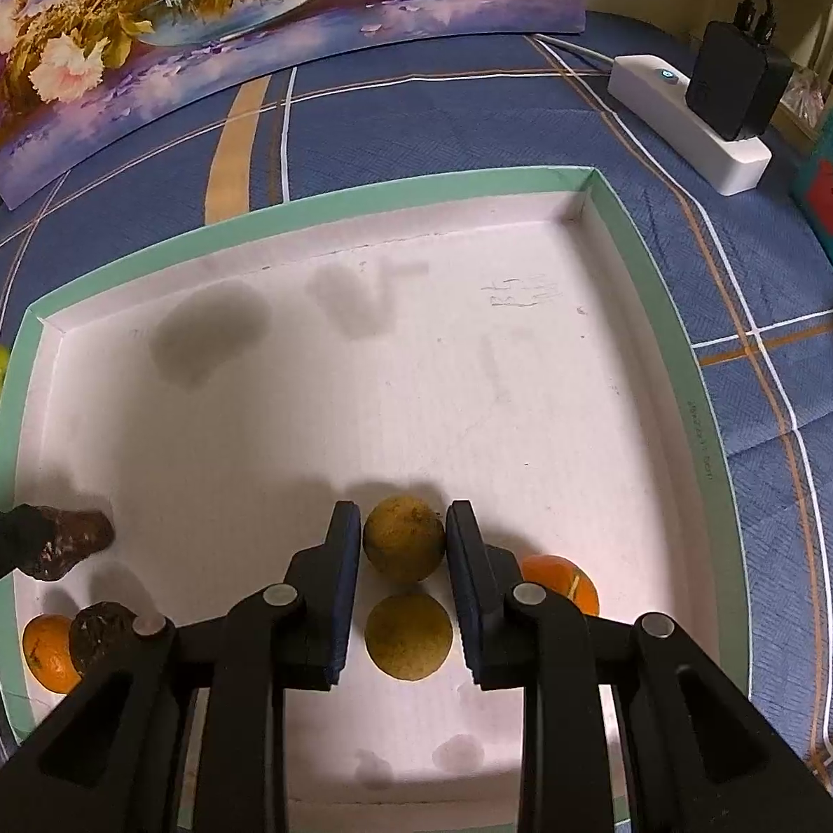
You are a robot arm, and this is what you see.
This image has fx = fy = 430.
Operator: Two claims: the round brown fruit at column 402, row 540 is to the left of the small orange at column 554, row 572, or the round brown fruit at column 402, row 540 is to the right of the small orange at column 554, row 572, from the camera's view. Which direction appears in the true claim: left or right?
Robot: left
Operator: If the small orange at column 554, row 572 and the round brown fruit at column 402, row 540 got mixed up and traded places, where would the small orange at column 554, row 572 sit relative to the round brown fruit at column 402, row 540 afterward, right or left?
Robot: left
